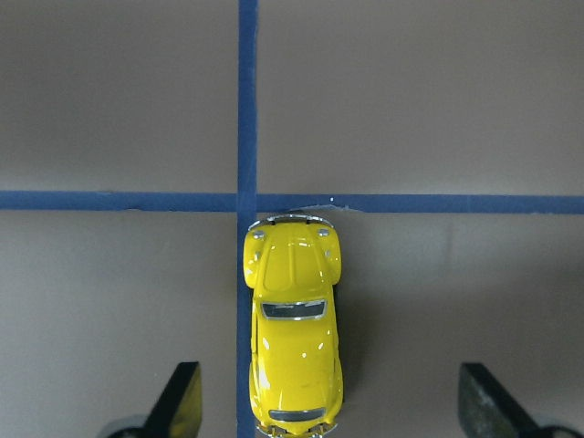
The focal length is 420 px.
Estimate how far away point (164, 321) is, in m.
0.225
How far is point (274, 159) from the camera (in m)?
0.220
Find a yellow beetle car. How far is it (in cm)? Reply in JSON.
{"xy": [290, 250], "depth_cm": 19.6}
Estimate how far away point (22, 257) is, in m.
0.221
